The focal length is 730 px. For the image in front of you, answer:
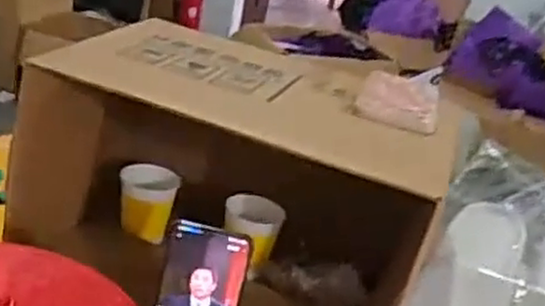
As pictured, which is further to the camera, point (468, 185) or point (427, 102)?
point (468, 185)

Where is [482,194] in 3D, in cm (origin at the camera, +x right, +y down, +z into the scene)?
(27.1, 5.5, 97.2)

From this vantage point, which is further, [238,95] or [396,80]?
[396,80]

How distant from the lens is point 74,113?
0.771m

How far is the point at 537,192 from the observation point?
1.038m

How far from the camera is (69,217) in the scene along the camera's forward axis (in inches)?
33.27

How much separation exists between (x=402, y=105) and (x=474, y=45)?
6.931ft

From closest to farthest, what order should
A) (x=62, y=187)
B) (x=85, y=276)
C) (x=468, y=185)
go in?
1. (x=85, y=276)
2. (x=62, y=187)
3. (x=468, y=185)

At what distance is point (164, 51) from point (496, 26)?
2136 mm

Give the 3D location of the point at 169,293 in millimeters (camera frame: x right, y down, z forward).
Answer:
(-94, 129, 656)

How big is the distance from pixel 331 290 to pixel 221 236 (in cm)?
20.6

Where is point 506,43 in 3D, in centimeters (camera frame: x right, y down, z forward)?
(82.9, -38.8, 272.4)

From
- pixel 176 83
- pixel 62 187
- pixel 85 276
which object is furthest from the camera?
pixel 62 187

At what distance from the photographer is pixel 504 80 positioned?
9.010 ft

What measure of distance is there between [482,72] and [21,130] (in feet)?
7.610

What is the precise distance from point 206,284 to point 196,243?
0.124ft

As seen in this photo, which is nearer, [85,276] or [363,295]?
[85,276]

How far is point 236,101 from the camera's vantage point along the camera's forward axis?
70.0 cm

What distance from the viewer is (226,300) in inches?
25.75

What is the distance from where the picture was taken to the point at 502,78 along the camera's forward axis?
2.750 meters

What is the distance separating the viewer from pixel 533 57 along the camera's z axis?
2.705 m

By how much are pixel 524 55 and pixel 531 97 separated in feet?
0.497

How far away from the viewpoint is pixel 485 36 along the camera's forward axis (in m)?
2.733
